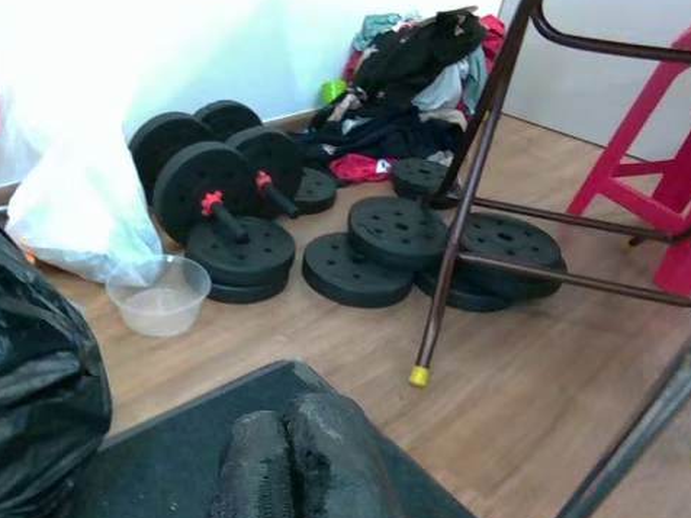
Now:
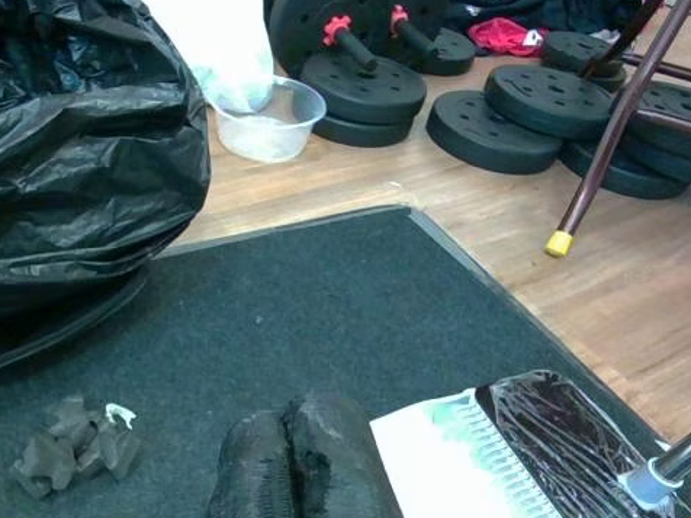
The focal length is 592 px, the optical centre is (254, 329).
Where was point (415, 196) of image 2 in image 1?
[298, 348]
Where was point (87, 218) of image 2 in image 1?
[12, 470]
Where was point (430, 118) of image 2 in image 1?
[303, 265]
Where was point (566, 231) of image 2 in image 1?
[422, 365]
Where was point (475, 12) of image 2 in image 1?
[331, 151]
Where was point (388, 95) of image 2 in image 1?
[262, 258]
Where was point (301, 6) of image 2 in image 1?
[177, 190]
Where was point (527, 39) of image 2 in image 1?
[378, 168]
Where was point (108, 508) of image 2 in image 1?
out of view
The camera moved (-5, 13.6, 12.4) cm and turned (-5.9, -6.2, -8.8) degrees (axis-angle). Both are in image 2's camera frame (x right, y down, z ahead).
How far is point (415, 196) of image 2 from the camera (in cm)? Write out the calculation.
Match in image 1: (298, 348)
Lens distortion: small
Corrected for the turn = (298, 348) rotated by (5.9, 6.2, 8.8) degrees = (364, 299)
Parallax in y = 299 - 196 = 103 px
Pixels from centre = 299 - 329 = -30 px
Depth = (focal length * move down - pixels from centre * move ahead) / parallax = (592 * 13.6 - (-30) * 12.4) / 103 = (8051.2 - (-372)) / 103 = 8423.2 / 103 = 81.8 cm
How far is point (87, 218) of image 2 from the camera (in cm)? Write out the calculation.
Match in image 1: (12, 470)
Lens distortion: small
Corrected for the turn = (12, 470) rotated by (5.9, 6.2, 8.8) degrees = (74, 371)
Parallax in y = 371 - 218 = 153 px
Pixels from centre = 371 - 329 = 42 px
Depth = (focal length * move down - pixels from centre * move ahead) / parallax = (592 * 13.6 - 42 * 12.4) / 153 = (8051.2 - 520.8) / 153 = 7530.4 / 153 = 49.2 cm
